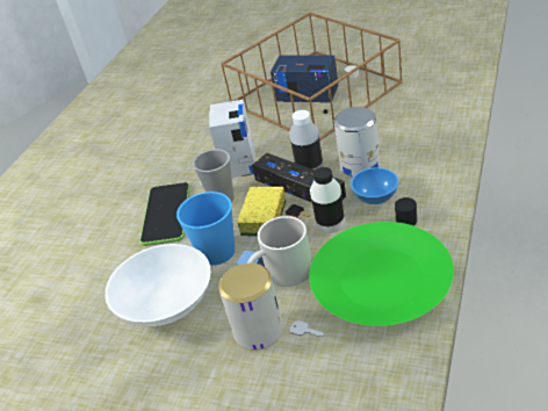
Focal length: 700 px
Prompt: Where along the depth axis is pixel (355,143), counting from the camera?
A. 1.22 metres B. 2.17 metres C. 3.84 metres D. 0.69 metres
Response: A.

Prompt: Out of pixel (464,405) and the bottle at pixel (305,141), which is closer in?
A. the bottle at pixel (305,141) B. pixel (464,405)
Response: A.

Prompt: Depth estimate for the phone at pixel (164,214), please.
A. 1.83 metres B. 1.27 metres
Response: B.

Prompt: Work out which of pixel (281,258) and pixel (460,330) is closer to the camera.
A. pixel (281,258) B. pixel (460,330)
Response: A.

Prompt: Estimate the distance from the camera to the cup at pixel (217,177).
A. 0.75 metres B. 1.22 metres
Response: B.

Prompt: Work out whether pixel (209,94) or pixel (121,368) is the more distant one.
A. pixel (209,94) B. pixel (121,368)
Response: A.

